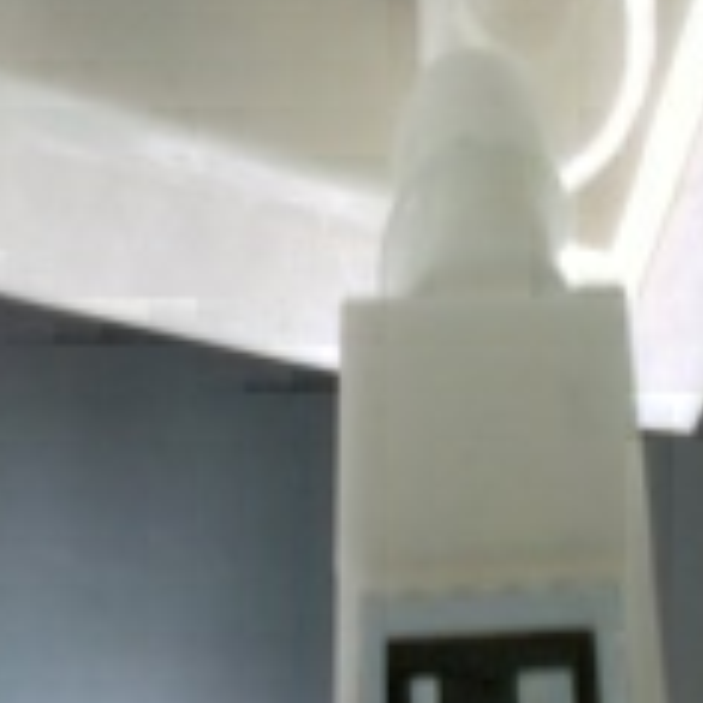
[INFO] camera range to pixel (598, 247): 14.4 cm
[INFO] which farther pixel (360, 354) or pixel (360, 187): pixel (360, 187)
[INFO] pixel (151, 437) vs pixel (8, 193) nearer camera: pixel (8, 193)
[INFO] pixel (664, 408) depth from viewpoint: 16.3 cm
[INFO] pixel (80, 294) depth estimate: 15.1 cm
